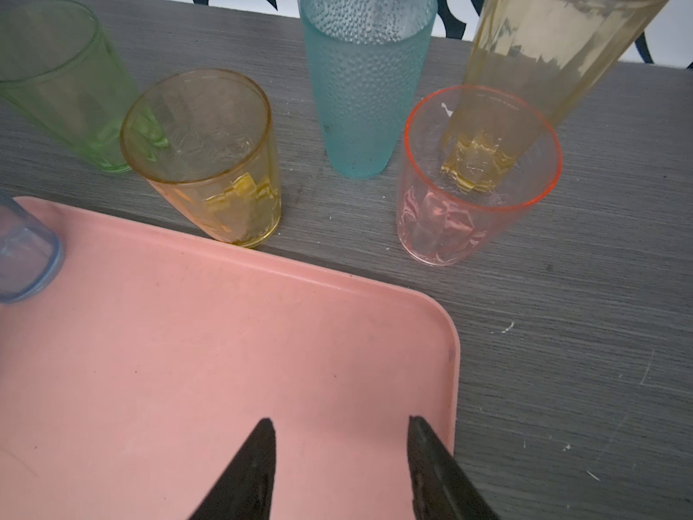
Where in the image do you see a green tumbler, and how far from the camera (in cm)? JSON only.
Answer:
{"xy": [55, 84], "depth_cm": 18.6}

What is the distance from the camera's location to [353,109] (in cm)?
19.4

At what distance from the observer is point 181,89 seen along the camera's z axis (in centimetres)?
18.1

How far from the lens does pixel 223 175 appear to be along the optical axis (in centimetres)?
15.1

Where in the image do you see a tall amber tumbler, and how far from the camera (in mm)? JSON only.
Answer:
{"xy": [544, 57], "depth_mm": 154}

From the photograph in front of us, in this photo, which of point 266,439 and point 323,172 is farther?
point 323,172

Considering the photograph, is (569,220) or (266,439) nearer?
(266,439)

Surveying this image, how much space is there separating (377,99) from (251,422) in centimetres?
20.7

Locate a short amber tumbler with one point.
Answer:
(205, 156)

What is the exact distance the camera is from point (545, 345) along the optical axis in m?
0.206

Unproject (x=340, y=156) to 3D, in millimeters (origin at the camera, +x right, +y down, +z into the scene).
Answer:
(-6, -80, 244)

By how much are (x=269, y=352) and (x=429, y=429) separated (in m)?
0.141

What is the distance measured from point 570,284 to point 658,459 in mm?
108

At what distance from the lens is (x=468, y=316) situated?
0.703 feet

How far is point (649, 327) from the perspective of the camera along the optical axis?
0.696 ft

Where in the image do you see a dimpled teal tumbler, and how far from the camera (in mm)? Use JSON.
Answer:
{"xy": [363, 88], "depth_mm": 179}

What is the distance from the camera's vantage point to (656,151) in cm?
27.8

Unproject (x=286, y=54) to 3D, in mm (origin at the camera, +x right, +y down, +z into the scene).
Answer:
(-69, -218, 332)

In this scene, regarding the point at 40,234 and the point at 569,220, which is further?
the point at 569,220

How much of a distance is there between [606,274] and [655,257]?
0.046 metres

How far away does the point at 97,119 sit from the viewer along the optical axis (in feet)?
0.709
